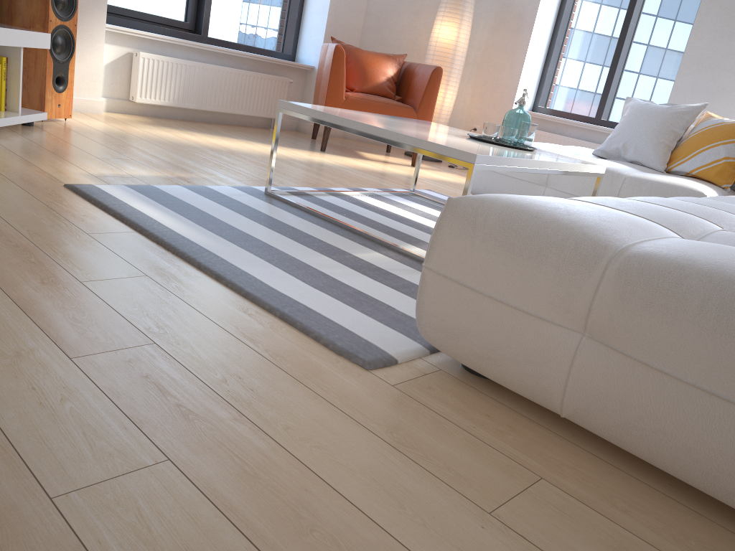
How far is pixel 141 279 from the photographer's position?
1696mm

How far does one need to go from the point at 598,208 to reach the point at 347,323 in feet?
2.24

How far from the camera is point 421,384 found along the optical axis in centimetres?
143

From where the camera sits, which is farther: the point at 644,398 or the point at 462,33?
the point at 462,33

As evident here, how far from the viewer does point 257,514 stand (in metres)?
0.92

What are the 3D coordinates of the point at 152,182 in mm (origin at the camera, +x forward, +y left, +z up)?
(2790, 942, 407)

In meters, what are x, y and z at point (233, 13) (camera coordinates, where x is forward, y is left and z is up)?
(5.44, 1.14, 2.23)

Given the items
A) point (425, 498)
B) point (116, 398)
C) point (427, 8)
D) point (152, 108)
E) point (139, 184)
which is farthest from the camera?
point (427, 8)

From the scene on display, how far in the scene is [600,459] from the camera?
1271 mm

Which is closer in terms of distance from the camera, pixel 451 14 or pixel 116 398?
pixel 116 398

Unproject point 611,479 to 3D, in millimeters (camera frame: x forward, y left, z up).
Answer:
(1208, -462, -387)

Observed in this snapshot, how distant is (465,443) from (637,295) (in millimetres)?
425

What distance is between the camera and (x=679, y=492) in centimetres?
121

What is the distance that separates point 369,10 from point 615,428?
5.40m

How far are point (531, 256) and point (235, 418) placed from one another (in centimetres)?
66

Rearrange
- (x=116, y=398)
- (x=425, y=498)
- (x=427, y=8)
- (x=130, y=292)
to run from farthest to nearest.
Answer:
(x=427, y=8)
(x=130, y=292)
(x=116, y=398)
(x=425, y=498)

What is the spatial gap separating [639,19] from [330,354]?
16.7 feet

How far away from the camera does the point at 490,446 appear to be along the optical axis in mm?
1234

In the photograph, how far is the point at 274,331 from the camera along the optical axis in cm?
155

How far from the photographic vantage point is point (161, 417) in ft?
3.63

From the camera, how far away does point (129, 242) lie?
1.97 m

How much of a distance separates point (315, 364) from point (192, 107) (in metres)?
4.08

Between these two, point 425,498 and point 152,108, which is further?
point 152,108
